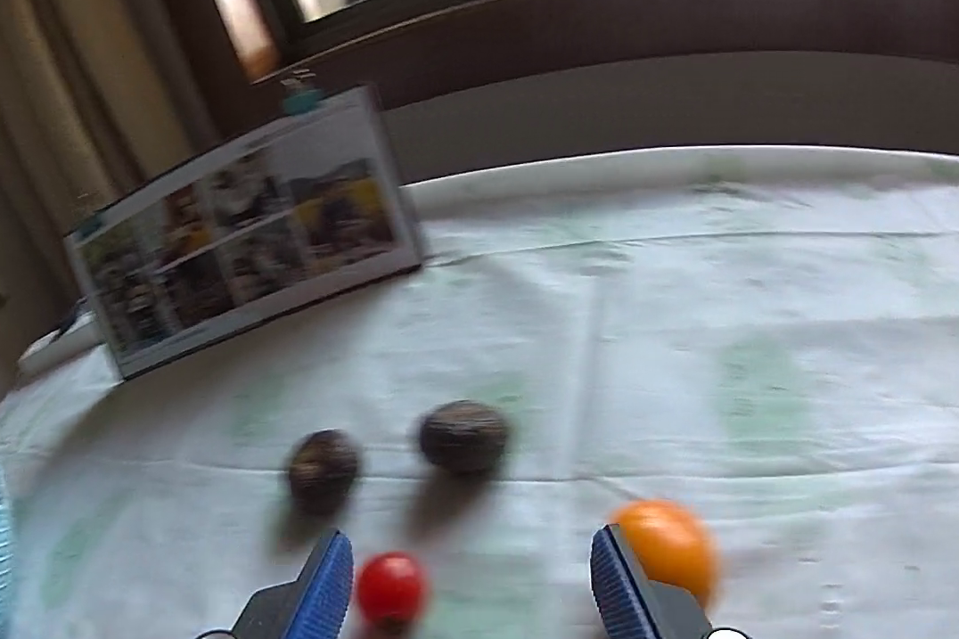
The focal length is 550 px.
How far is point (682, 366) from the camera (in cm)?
23.9
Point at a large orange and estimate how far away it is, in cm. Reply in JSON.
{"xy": [672, 544], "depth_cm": 14.4}
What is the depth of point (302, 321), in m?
0.38
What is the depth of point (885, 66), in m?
0.44
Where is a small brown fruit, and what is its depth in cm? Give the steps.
Position in the image: (464, 435)
Edge pixels: (422, 423), (504, 451)
Size in pixels = √((504 - 422)² + (451 - 423)²) = 87 px
Physical size ≈ 3.5 cm
Depth = focal length × physical size / size in pixels = 550 × 3.5 / 87 = 22.1 cm
